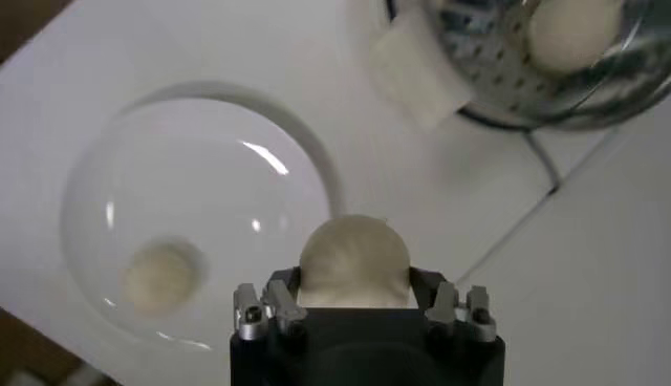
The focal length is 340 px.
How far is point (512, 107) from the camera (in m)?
0.34
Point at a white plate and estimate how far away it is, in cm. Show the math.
Location: (194, 173)
Edges: (101, 313), (266, 119)
Apparent size = √((266 − 101)² + (313 − 119)²) = 255 px
Physical size ≈ 32.7 cm
Distance from the camera = focal length × physical size ÷ apparent size = 340 × 32.7 ÷ 255 = 43.6 cm
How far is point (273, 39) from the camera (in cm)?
41.9
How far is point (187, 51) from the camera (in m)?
0.40
